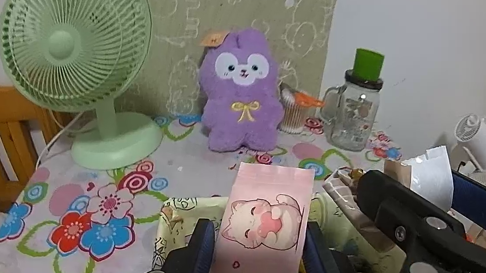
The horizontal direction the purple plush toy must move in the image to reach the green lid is right.
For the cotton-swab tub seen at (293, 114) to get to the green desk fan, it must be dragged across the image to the left.
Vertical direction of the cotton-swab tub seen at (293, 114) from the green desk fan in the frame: down
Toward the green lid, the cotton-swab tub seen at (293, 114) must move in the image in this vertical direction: up.
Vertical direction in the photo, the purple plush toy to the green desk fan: up.
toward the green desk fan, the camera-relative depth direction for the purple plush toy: closer
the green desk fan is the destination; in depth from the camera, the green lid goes closer
